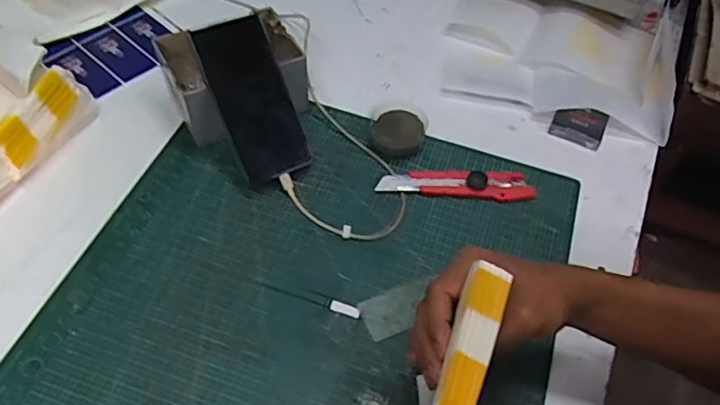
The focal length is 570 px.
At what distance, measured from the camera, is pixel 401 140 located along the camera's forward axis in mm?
662

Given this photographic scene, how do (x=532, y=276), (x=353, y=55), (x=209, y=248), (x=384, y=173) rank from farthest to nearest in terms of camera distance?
(x=353, y=55) > (x=384, y=173) > (x=209, y=248) > (x=532, y=276)

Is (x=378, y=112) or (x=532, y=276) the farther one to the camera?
(x=378, y=112)

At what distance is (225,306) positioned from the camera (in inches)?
21.13

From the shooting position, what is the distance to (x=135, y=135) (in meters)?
0.665

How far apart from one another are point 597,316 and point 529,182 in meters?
0.233

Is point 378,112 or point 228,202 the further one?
point 378,112

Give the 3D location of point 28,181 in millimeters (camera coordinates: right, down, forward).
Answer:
(-350, -22, 627)

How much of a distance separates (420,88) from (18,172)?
45.0cm

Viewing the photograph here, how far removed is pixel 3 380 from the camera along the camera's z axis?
0.494m

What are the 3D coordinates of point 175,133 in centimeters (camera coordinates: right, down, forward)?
(-20.9, -7.8, 66.5)

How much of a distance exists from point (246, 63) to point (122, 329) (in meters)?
0.281

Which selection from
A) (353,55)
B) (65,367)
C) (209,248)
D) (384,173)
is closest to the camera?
(65,367)

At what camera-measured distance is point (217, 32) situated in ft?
1.920

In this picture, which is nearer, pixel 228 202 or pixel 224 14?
pixel 228 202

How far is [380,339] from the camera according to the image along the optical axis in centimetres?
52.0

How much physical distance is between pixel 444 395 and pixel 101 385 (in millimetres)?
324

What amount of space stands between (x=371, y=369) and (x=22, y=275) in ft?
1.101

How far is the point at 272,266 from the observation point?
0.561 meters

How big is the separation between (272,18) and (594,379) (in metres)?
0.515

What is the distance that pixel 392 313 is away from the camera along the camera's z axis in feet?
1.748

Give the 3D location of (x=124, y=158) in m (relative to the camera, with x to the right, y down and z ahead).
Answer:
(-0.257, -0.047, 0.641)

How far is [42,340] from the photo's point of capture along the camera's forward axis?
20.32 inches
